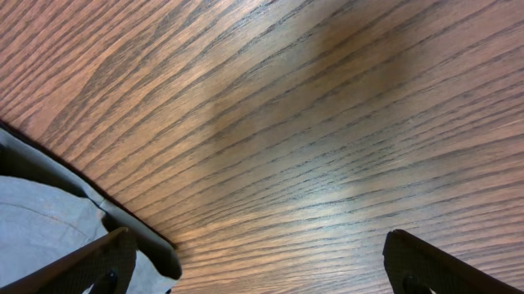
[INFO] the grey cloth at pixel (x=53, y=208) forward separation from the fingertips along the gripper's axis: 92 millimetres
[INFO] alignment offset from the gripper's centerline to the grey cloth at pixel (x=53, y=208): left: 160 millimetres, down: 57 millimetres
